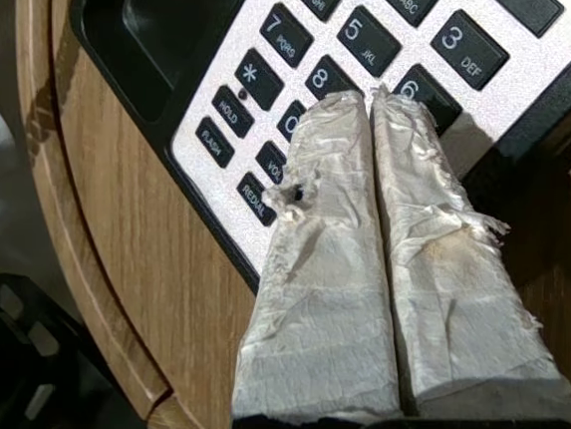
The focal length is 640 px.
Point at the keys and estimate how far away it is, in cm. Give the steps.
Position in the image: (369, 40)
Edges: (347, 21), (390, 63)
Size in pixels = sqrt((390 - 347)**2 + (63 - 21)**2) = 60 px
Real size ~ 1.4 cm
Distance from the camera = focal length * real size / size in pixels = 640 * 1.4 / 60 = 14.9 cm
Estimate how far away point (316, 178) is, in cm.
9.8
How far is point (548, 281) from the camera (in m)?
0.17
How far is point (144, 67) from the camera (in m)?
0.24
